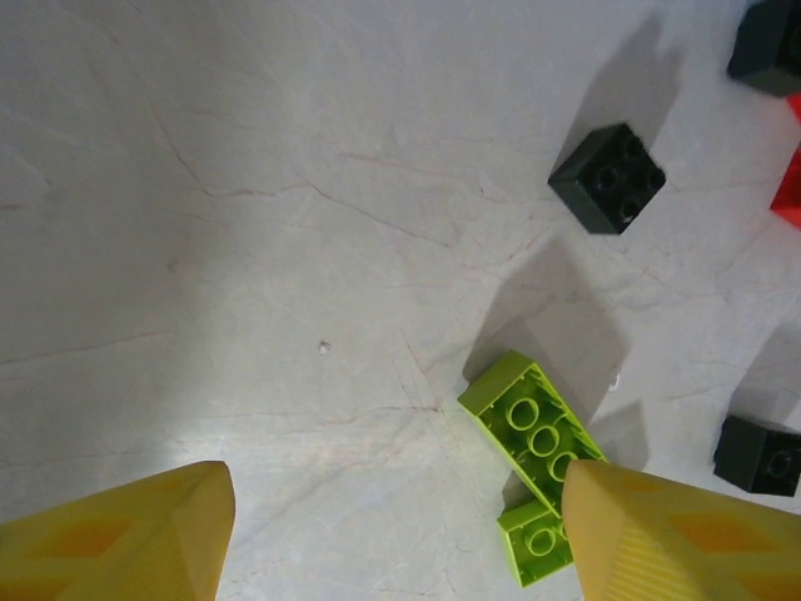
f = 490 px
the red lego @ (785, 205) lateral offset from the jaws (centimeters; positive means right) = 18.6
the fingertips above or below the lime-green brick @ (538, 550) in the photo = above
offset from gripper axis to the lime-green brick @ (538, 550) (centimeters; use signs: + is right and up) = 6.3, -12.0
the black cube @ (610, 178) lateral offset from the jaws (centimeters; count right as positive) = 8.3
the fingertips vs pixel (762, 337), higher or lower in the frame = lower
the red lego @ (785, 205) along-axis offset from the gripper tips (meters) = 0.159
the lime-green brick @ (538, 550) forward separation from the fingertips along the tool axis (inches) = 3.0
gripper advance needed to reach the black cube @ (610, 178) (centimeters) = 12.1
